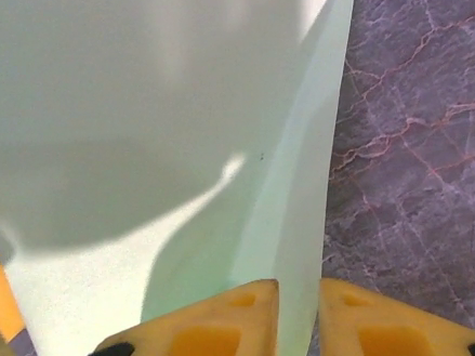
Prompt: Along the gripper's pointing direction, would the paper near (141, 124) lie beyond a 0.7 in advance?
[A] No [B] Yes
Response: [B]

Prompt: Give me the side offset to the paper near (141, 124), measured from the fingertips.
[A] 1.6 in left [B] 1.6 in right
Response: [A]

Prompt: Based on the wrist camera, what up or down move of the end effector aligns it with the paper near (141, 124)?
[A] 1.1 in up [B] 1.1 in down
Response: [A]

